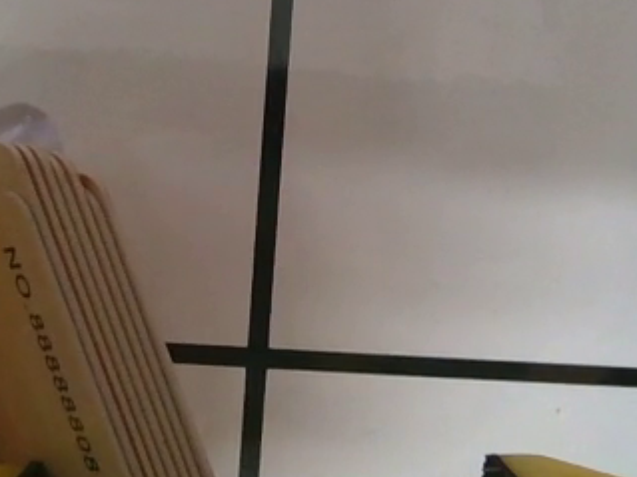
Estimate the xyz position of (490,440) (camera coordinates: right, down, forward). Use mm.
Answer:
(33, 39, 160)

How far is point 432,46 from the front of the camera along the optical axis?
14.8cm

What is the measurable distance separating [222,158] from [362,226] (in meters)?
0.029

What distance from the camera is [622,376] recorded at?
16.1cm

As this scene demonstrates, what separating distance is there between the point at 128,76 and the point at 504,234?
0.251 feet

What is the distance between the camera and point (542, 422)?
0.527 feet

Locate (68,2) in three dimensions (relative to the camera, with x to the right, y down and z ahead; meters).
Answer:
(-0.045, -0.043, 0.138)

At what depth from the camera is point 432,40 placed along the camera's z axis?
0.484 feet

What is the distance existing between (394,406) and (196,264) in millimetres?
47

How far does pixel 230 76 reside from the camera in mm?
143

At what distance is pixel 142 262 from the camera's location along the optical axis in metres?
0.146

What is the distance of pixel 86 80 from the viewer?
0.459ft

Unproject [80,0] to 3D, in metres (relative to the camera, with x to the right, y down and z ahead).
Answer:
(-0.043, -0.043, 0.138)

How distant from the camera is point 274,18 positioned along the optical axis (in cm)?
14.3

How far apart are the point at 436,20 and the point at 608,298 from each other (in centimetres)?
6.3

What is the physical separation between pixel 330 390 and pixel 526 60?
0.072 metres

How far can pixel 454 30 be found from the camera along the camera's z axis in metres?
0.148

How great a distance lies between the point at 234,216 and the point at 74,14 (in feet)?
0.154
